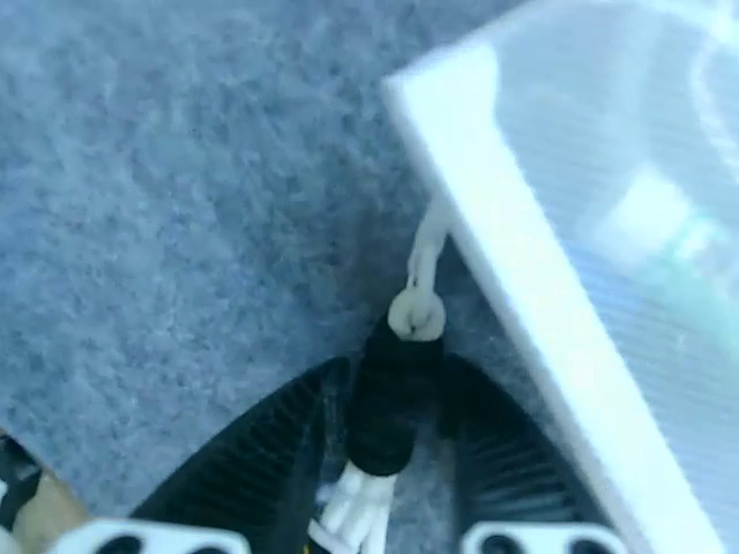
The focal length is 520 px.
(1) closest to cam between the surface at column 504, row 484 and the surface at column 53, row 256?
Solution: The surface at column 504, row 484.
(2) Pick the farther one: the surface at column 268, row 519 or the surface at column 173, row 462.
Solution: The surface at column 173, row 462.
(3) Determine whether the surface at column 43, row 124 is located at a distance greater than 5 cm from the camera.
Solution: Yes.
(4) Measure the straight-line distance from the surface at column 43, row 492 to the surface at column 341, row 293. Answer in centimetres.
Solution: 10 cm.
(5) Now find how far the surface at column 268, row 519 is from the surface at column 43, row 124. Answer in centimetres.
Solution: 11 cm.
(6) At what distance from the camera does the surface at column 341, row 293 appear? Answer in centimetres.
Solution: 12 cm.
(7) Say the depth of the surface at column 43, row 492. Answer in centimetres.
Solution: 13 cm.
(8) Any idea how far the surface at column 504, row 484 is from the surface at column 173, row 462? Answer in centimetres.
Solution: 8 cm.
